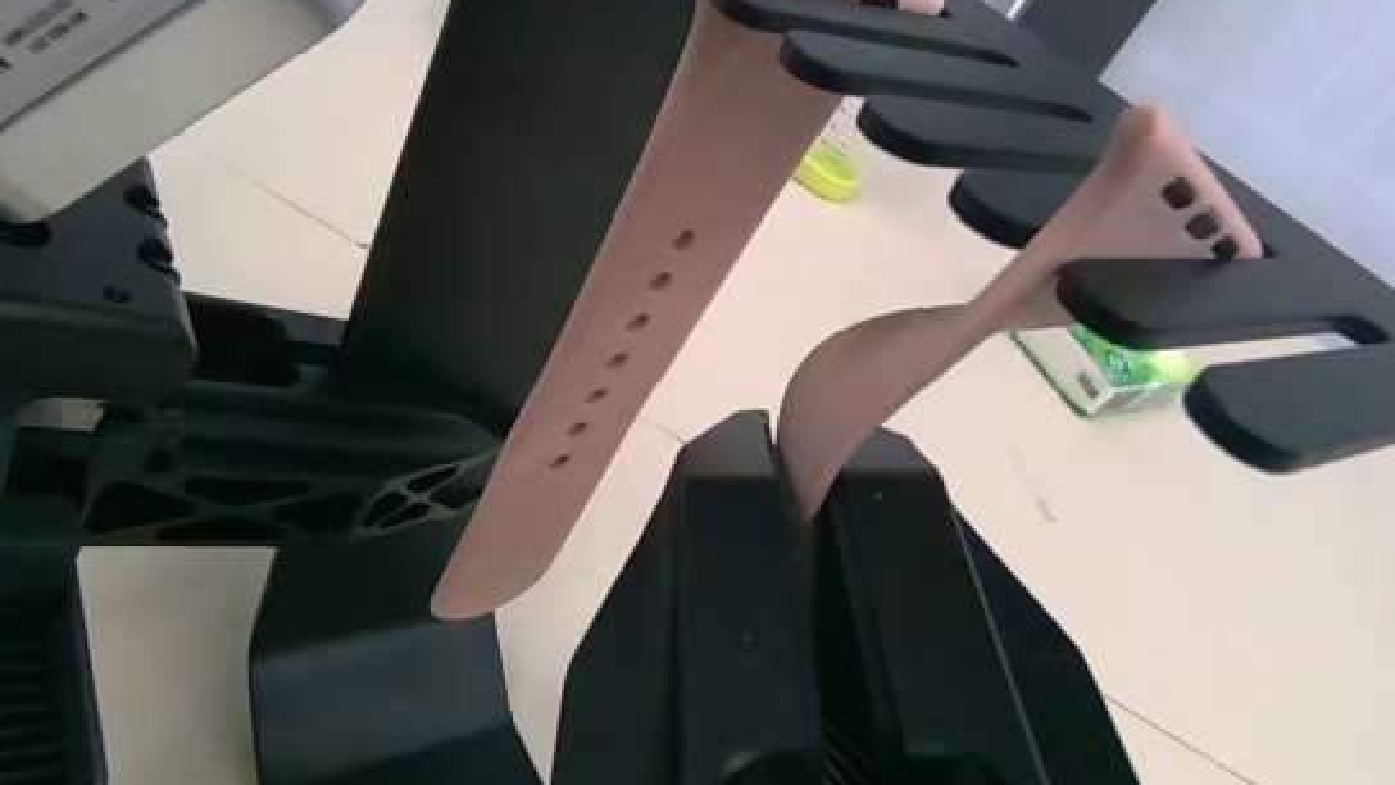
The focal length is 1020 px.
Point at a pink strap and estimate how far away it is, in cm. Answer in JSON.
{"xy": [1152, 201], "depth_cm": 6.5}
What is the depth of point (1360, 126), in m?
0.73
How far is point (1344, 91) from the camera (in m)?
0.72
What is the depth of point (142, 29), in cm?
7.9
